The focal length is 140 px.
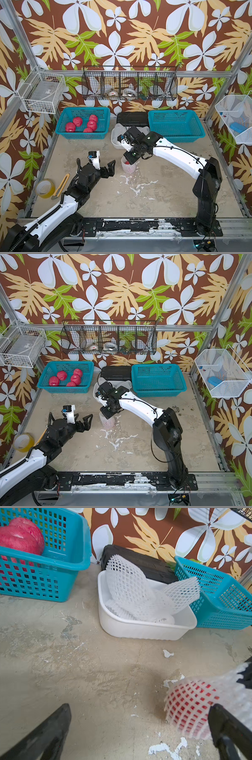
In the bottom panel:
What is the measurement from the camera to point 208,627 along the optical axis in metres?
0.455

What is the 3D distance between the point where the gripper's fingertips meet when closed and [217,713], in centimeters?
4.8

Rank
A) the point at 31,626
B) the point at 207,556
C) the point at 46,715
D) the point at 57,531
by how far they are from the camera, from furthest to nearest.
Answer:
the point at 207,556, the point at 57,531, the point at 31,626, the point at 46,715

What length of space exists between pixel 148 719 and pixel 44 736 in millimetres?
194

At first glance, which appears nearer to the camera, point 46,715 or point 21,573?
point 46,715

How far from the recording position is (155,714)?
0.783 feet

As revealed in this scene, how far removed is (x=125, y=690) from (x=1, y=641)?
0.208 meters

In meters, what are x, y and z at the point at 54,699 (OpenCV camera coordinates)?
(-0.099, 0.087, 0.214)

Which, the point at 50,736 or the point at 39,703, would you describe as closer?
the point at 50,736

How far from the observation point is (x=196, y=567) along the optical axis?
1.713 ft

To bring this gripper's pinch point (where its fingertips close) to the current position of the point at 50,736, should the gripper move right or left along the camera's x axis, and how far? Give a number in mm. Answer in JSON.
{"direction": "left", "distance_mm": 49}

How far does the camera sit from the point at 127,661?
28.4 centimetres

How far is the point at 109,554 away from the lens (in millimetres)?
395

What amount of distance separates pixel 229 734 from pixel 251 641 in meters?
0.628

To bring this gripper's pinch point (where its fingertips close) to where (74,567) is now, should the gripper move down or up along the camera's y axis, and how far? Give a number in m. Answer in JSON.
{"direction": "up", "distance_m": 0.149}

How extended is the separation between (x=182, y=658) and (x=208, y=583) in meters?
0.440

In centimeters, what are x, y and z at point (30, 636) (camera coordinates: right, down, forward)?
(-15.9, 0.4, 25.9)

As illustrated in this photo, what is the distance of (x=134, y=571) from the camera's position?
29.5cm

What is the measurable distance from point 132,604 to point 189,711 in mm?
197

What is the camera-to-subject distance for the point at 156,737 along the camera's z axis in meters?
0.218

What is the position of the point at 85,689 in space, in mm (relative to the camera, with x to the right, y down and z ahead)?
(-61, 82, 232)

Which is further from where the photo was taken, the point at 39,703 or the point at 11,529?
the point at 11,529

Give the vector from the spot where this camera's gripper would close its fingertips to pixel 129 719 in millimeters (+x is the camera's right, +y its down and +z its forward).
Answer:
(-3, 76, 128)

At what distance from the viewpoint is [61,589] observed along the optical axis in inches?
11.37

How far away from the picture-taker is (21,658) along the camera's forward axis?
234 millimetres

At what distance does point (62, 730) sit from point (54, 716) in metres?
0.012

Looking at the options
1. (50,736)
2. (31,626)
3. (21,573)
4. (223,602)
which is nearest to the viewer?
(50,736)
